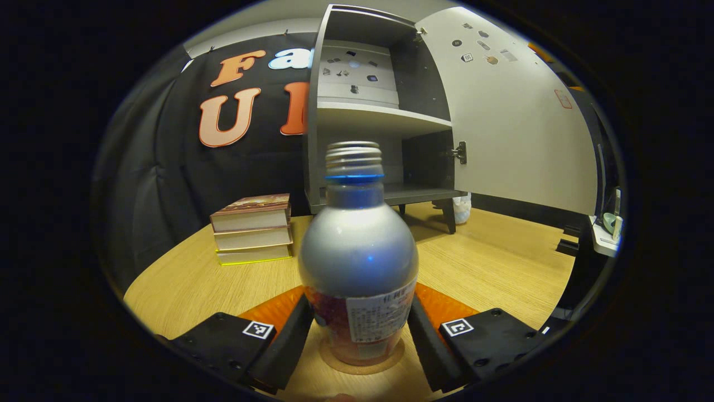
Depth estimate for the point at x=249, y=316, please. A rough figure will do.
3 inches
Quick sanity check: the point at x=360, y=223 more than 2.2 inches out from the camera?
yes
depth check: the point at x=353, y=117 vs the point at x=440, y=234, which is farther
the point at x=440, y=234
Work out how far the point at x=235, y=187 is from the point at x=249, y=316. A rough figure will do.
28 inches
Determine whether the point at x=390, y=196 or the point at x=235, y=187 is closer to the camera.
the point at x=390, y=196
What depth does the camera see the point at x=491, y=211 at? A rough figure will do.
24 inches
